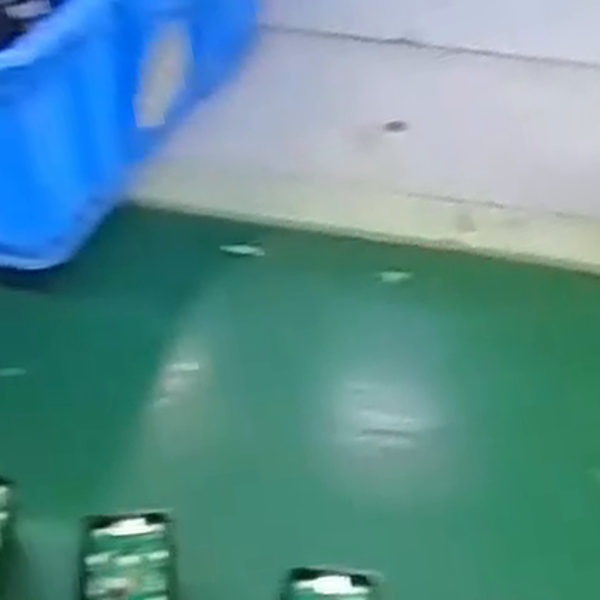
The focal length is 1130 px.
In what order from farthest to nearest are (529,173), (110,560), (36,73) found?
(529,173) > (36,73) > (110,560)

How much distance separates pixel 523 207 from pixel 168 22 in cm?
28.3

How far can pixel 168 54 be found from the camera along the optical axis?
2.730 ft

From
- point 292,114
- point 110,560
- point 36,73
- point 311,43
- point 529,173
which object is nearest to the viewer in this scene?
point 110,560

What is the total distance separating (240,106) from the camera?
2.989ft

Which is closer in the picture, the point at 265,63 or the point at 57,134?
the point at 57,134

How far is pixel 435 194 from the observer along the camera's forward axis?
2.552ft

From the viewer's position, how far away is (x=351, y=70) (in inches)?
37.11

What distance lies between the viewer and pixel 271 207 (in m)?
0.783

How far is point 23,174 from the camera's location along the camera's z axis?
71.1cm

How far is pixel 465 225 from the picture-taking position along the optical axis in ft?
2.471

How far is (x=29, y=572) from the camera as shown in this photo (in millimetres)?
540

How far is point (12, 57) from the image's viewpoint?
2.259 feet

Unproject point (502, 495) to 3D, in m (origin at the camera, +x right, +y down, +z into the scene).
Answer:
(0.135, 0.130, 0.740)

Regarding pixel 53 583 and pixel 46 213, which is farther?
pixel 46 213

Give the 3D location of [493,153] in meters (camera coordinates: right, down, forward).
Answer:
(0.136, -0.103, 0.791)

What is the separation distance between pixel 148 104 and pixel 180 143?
53mm

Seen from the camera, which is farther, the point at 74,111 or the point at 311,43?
the point at 311,43

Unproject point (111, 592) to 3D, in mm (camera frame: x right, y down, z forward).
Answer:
(-85, 132, 505)

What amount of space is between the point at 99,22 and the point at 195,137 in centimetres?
15.5

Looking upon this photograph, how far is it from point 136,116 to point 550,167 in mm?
287

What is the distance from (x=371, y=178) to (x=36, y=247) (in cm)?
23.3

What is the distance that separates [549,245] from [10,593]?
0.401 metres
